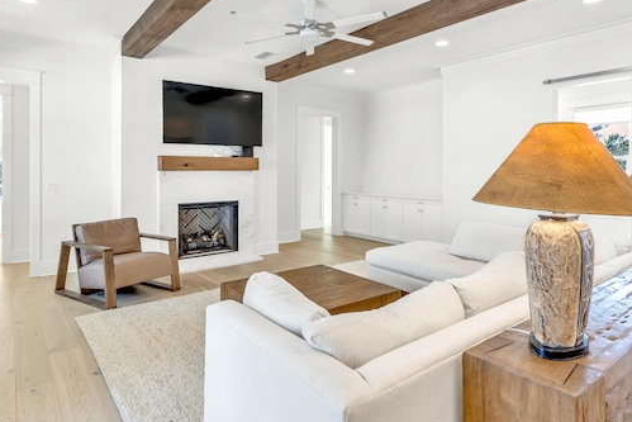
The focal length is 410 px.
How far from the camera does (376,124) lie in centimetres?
781

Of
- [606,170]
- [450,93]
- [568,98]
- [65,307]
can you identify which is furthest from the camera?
[450,93]

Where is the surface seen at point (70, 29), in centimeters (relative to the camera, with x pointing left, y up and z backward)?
(261, 193, -451)

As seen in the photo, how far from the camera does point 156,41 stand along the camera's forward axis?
421 centimetres

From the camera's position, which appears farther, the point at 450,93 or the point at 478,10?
the point at 450,93

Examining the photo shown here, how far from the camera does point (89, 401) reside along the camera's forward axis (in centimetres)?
224

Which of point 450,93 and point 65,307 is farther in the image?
point 450,93

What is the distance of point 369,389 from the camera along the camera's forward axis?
103 cm

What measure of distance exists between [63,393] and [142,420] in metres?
0.62

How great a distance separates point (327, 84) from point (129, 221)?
4161 millimetres

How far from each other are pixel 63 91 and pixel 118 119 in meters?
0.70

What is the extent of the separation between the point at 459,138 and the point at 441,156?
44.8 inches

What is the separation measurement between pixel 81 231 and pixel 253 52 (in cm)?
290

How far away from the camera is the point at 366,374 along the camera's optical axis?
110 cm

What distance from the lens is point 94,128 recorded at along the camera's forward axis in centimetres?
516

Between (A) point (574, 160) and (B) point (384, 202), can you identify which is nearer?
(A) point (574, 160)

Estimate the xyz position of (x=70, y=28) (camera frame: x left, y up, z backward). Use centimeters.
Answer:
(259, 193, -447)

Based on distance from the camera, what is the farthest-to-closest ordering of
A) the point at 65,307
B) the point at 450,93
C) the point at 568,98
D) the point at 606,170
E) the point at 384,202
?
the point at 384,202
the point at 450,93
the point at 568,98
the point at 65,307
the point at 606,170

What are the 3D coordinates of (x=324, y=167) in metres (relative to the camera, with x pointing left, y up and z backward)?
(-0.21, 0.98, -9.40)

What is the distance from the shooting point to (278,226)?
7.05 metres

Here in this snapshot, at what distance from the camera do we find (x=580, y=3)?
11.8 feet

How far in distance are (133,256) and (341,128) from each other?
4.78 metres

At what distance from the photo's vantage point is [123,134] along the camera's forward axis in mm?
4885
